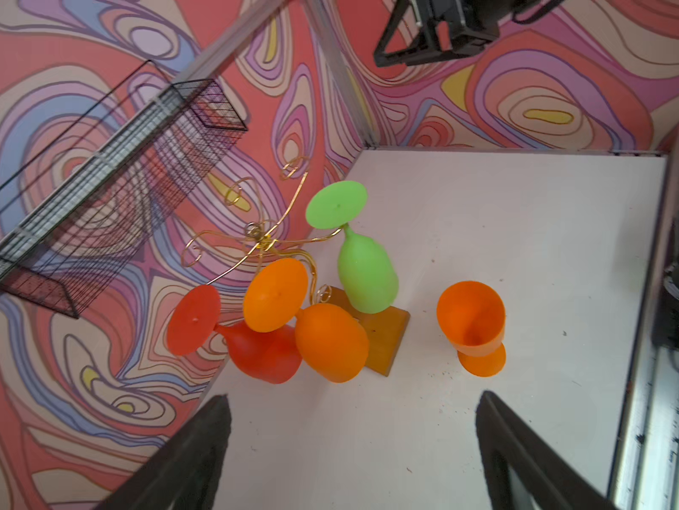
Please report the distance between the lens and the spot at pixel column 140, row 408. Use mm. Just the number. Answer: 645
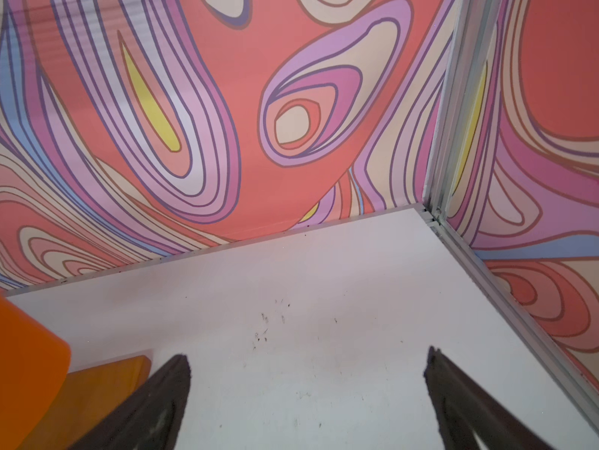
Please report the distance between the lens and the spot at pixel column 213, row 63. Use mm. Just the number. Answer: 351
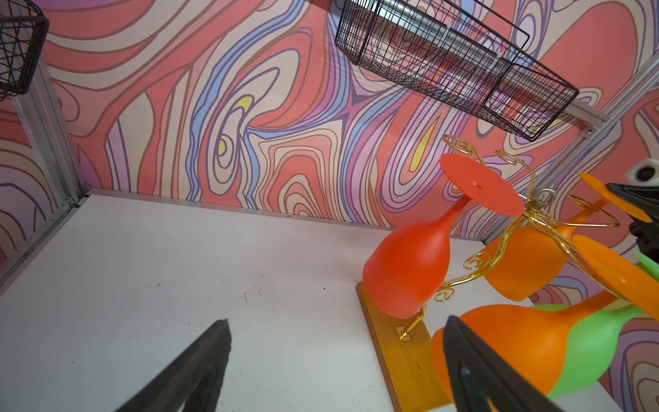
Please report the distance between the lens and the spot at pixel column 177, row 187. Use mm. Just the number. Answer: 526
